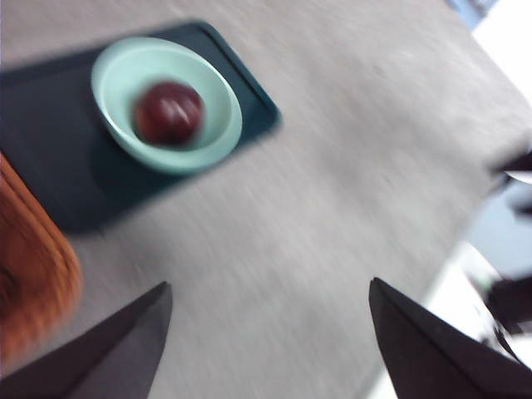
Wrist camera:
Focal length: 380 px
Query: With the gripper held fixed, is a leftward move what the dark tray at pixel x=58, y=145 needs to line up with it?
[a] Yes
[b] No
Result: b
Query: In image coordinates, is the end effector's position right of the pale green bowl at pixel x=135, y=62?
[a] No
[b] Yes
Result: b
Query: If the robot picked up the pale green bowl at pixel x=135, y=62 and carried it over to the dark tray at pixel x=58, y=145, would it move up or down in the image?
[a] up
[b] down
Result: b
